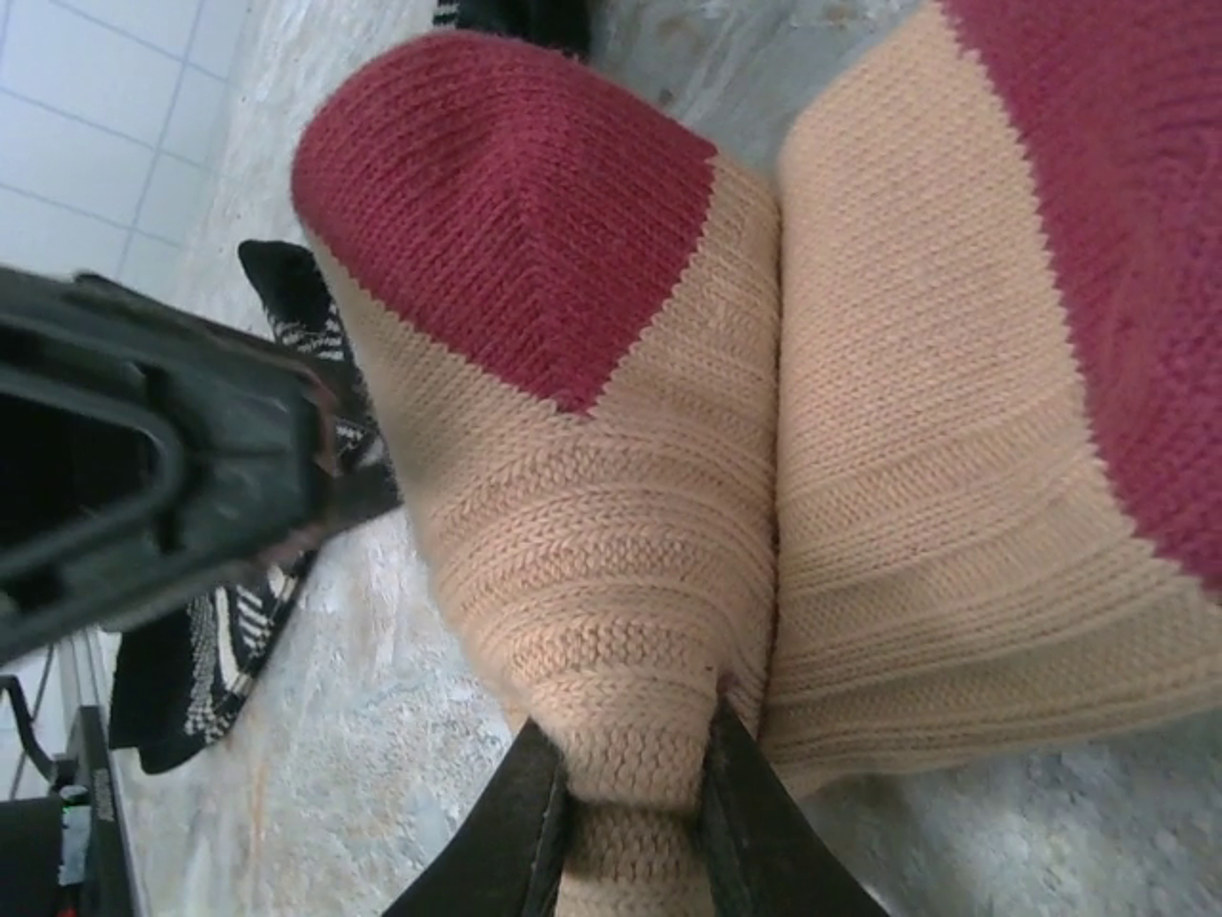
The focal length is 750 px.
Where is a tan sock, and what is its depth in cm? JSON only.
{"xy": [548, 262], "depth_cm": 8.5}
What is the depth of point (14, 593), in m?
0.07
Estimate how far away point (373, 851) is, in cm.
18.1
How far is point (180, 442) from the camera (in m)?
0.07
